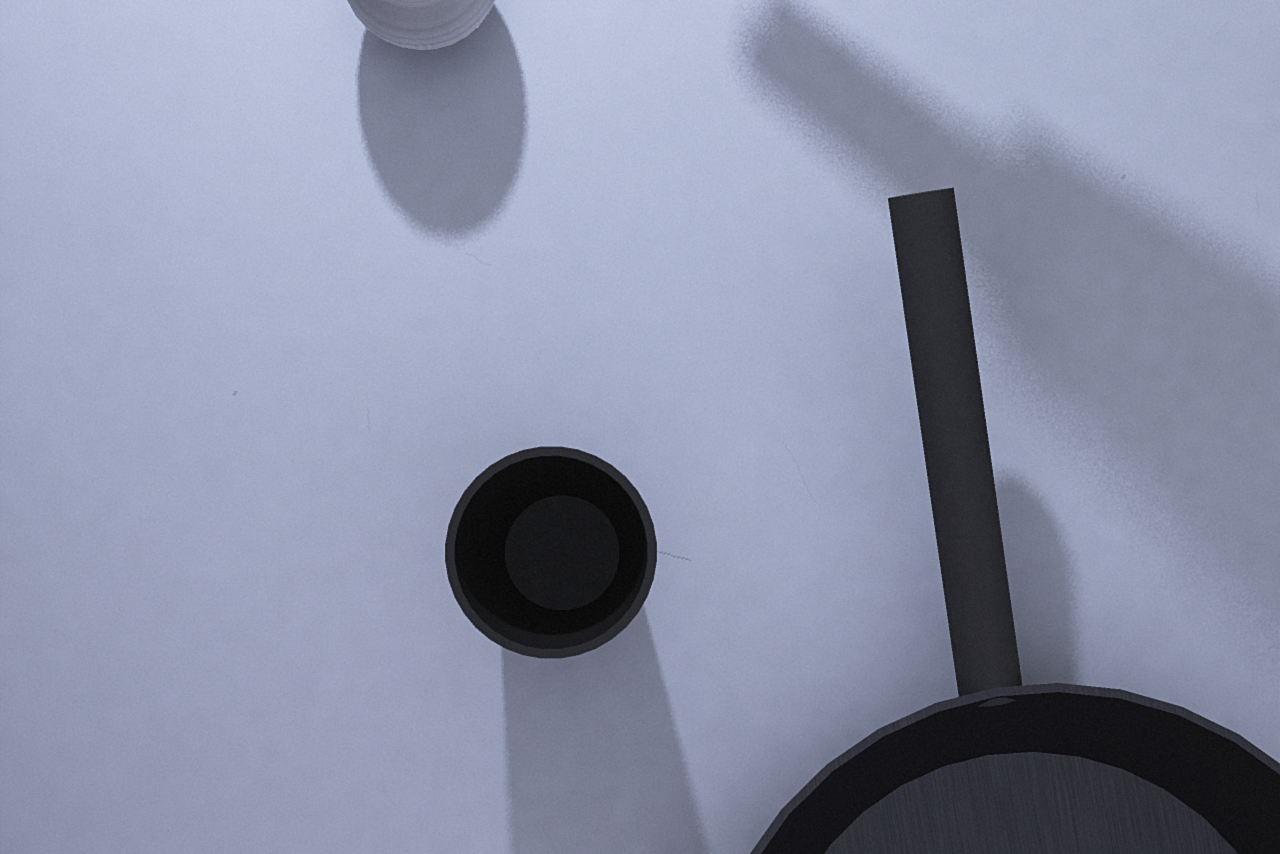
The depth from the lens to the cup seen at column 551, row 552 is 0.665 m.
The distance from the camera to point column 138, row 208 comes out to 0.679 m.
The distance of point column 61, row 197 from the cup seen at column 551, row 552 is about 0.221 m.
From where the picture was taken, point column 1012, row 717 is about 0.635 m away.
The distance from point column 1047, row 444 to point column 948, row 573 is 0.079 m.
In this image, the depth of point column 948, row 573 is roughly 0.622 m.
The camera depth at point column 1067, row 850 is 0.657 m.
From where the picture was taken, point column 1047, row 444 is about 0.671 m away.
